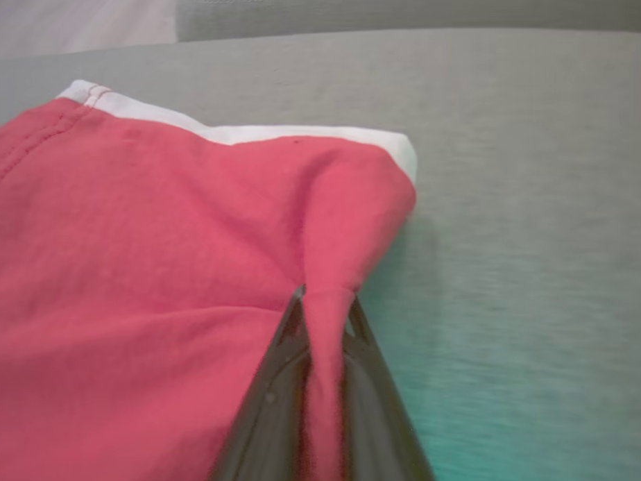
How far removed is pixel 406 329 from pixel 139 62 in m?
0.26

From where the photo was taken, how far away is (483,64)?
0.19 metres

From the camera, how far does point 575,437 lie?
0.317 feet

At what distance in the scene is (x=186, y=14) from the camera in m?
0.40

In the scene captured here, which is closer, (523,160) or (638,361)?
(638,361)

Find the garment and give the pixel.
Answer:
(96, 266)

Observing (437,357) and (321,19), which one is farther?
(321,19)

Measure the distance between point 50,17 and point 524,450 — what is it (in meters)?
1.75

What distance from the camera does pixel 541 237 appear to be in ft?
0.43

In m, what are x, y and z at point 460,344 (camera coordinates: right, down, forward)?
(0.048, 0.036, 0.114)

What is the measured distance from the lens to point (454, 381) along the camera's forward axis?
0.356 feet

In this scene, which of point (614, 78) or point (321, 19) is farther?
point (321, 19)

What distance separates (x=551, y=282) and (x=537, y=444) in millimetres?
55

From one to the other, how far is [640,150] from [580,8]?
0.824 feet

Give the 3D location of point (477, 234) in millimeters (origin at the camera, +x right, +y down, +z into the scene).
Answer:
(61, -2, 134)

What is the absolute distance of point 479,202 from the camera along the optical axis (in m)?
0.14

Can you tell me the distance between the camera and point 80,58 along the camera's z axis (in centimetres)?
26.7

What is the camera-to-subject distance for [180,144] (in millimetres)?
167
